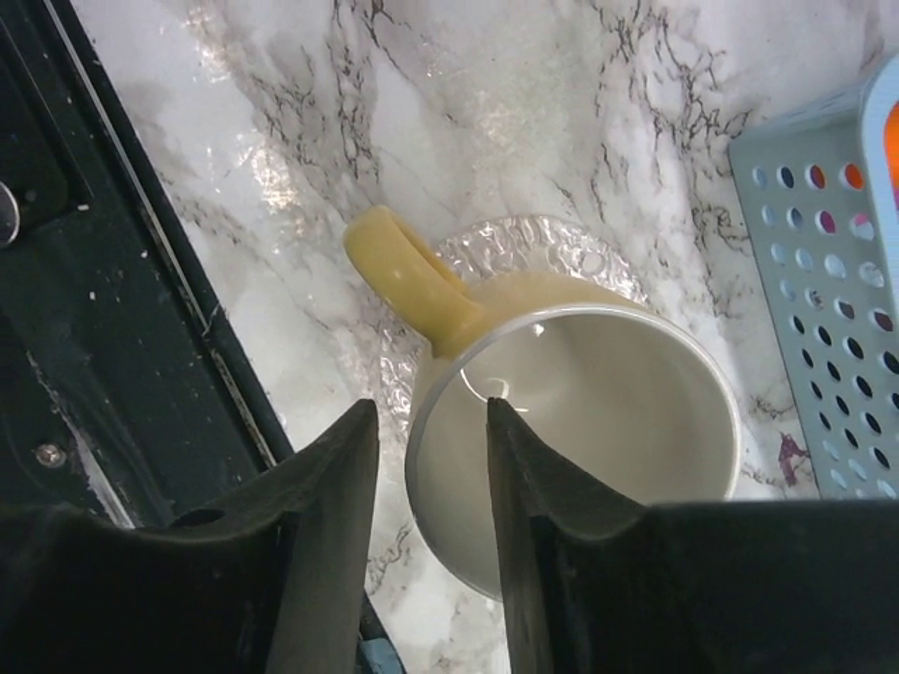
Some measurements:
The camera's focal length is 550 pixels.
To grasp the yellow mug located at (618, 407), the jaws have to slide right.
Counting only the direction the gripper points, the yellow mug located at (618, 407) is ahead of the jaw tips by 0.8 in.
